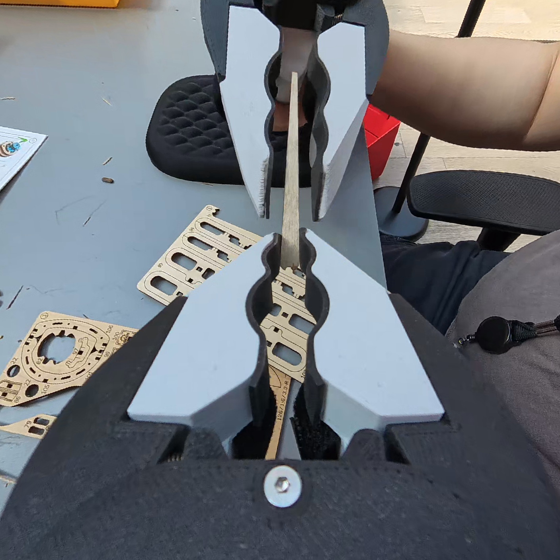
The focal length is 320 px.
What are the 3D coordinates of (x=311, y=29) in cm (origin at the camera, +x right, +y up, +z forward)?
(1.8, 14.0, 17.0)

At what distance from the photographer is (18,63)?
0.346 metres

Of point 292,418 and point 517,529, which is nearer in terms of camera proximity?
point 517,529

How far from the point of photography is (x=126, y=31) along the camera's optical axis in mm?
372

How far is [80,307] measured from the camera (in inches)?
9.41

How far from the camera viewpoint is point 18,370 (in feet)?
0.725

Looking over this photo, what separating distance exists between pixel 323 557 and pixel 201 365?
0.142 feet

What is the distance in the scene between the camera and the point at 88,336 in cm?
22.7

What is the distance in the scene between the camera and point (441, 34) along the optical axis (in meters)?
1.614

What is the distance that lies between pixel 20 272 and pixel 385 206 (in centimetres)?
109.9

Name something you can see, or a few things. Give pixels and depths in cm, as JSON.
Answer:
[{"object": "flat wooden parts sheet", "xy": [196, 261], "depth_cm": 24.9}, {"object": "grey table", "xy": [76, 79], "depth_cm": 33.7}]

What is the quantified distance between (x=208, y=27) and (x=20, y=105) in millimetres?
287

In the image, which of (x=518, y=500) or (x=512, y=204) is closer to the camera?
(x=518, y=500)

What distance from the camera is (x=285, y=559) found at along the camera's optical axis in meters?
0.045

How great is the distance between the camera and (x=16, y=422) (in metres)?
0.203

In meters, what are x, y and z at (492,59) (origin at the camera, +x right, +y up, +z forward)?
(0.193, 0.199, 0.269)

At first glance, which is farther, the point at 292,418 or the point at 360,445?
the point at 292,418

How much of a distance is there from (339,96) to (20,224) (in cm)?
26.8
